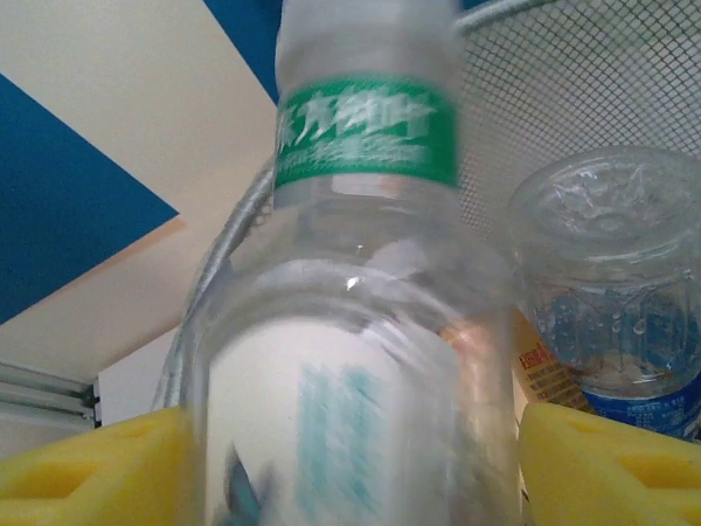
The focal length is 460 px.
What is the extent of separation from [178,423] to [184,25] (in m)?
0.279

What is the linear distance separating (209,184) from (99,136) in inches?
3.64

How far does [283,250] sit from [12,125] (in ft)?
0.990

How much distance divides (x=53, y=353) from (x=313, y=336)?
0.517m

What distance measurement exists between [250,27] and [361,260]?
27.6 cm

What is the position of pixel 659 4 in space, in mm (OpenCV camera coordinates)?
(144, -120, 209)

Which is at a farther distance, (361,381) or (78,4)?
(78,4)

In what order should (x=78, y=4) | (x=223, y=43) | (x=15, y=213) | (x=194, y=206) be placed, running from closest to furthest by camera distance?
(x=78, y=4) → (x=223, y=43) → (x=15, y=213) → (x=194, y=206)

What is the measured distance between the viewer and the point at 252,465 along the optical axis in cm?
7.6

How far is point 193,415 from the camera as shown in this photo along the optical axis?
8.5 centimetres

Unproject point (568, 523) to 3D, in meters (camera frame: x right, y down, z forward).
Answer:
(0.035, 0.042, 0.074)

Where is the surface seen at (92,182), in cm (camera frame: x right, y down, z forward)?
(-19.6, -6.1, 34.7)

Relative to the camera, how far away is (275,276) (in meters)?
0.086

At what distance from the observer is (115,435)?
7.8cm

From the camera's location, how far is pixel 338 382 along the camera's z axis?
76 mm

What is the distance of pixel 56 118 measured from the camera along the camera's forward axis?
0.985 ft

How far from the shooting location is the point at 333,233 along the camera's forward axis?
8.9cm

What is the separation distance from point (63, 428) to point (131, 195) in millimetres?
318

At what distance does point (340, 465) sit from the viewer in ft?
0.242

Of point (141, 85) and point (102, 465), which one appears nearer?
point (102, 465)

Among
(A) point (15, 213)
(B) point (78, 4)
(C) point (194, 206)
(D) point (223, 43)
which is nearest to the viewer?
(B) point (78, 4)

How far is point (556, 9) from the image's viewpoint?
219 millimetres
